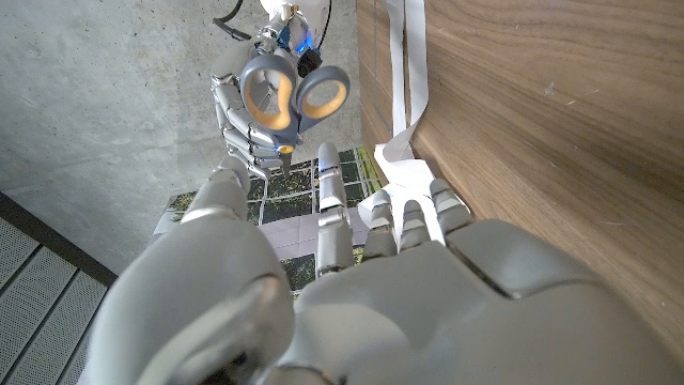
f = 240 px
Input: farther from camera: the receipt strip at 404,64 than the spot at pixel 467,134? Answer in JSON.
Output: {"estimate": true}
